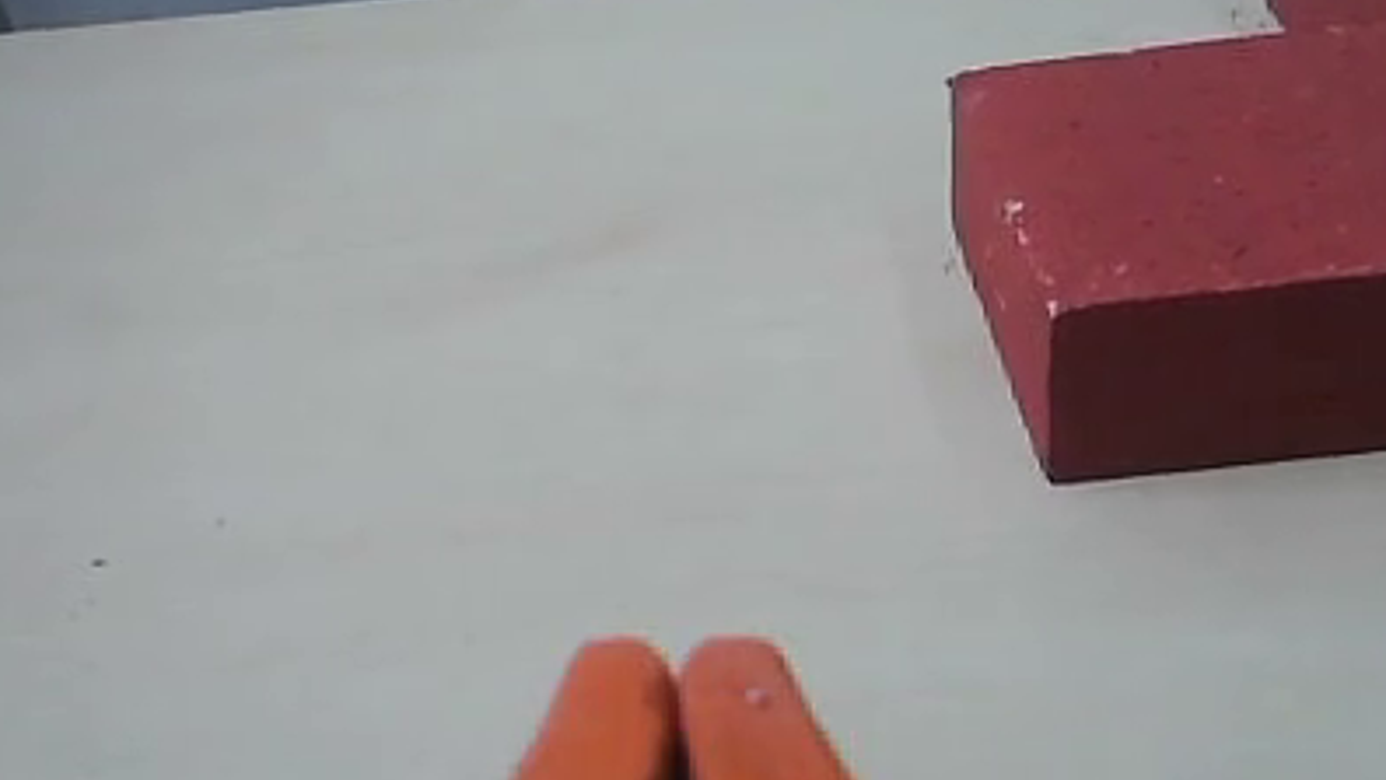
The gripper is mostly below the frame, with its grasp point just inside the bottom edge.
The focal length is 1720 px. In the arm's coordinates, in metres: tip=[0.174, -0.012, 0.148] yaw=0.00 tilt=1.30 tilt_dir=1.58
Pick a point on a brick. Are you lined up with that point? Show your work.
Brick: at (1335, 239)
Going straight down, the gripper lands: below the image
Gap right in the image ≈ 0.142 m
Gap up in the image ≈ 0.238 m
Image right, in the arm's axes = (cos(yaw), sin(yaw)) = (cos(0.00), sin(0.00)) = (1.000, 0.000)
Image up, in the arm's axes = (-sin(yaw), cos(yaw)) = (0.000, 1.000)
Move = gap right × image right + gap up × image up = 0.142 × (1.000, 0.000) + 0.238 × (0.000, 1.000) = (0.142, 0.238) m
New position = tip + move = (0.174, -0.012) + (0.142, 0.238) = (0.316, 0.226) m
Length of the move = √(0.142² + 0.238²) = 0.277 m
Lined up (within 0.02 m)? 0.277 ≥ 0.02, so no
